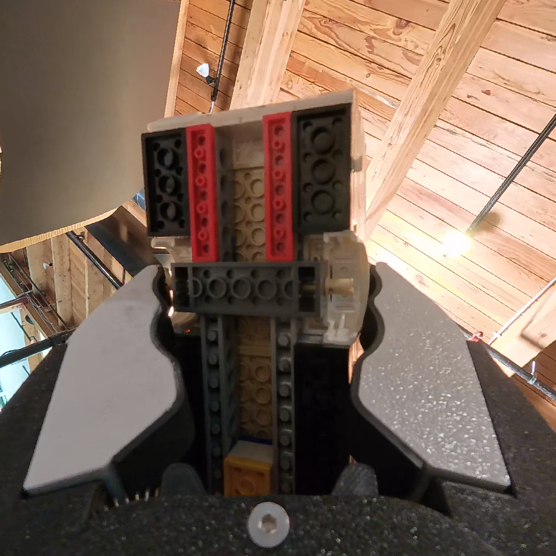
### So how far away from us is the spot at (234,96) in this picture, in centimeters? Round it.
Approximately 269 cm.

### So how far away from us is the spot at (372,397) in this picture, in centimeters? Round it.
Approximately 7 cm.

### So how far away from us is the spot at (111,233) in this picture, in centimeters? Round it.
Approximately 346 cm.

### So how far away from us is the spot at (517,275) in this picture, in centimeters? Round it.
Approximately 220 cm.

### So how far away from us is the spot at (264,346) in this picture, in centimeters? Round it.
Approximately 11 cm.

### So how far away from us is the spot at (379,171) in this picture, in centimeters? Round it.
Approximately 217 cm.

